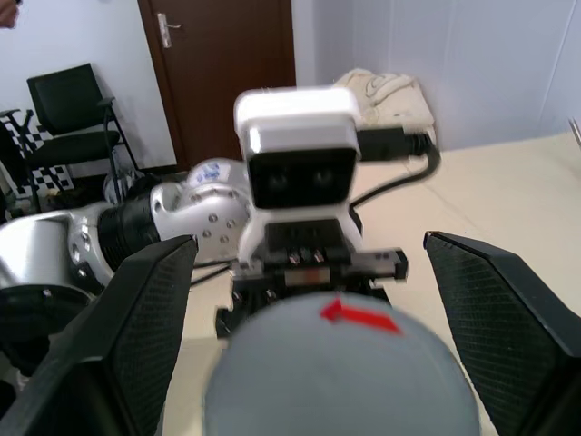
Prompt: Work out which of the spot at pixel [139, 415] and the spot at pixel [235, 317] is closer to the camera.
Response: the spot at pixel [139, 415]

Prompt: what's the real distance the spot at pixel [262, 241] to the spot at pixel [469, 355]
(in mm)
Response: 100 mm

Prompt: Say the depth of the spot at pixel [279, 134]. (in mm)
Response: 128 mm

